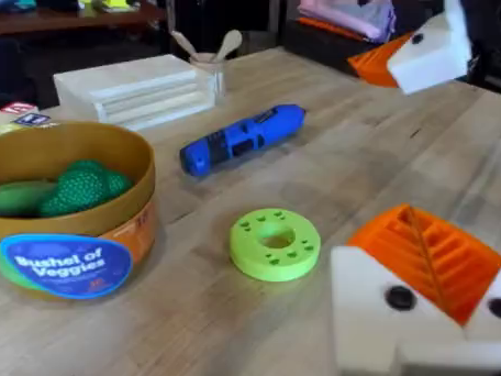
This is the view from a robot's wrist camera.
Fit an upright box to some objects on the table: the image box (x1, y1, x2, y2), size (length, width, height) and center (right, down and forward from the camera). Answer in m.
- lime green ring: [230, 208, 321, 281]; [0.084, 0.083, 0.022]; [0.024, 0.057, 0.391] m

